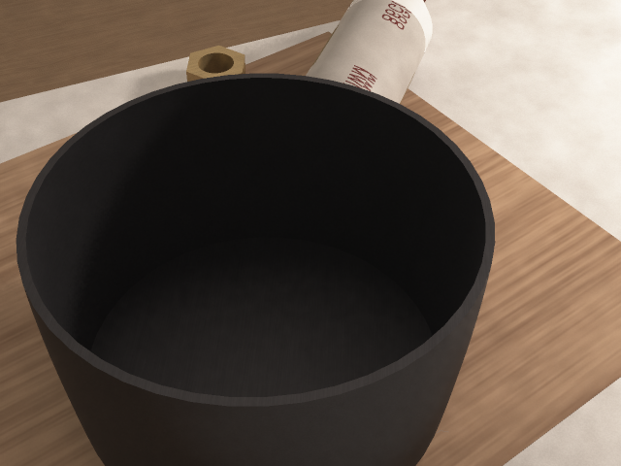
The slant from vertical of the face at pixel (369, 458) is 4 deg.
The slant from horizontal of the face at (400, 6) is 21 deg.
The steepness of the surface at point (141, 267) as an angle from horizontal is 84 deg.
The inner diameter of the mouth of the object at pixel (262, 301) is 19.4 cm.
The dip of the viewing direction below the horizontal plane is 45 deg.
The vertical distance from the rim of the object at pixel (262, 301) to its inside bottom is 10.7 cm.
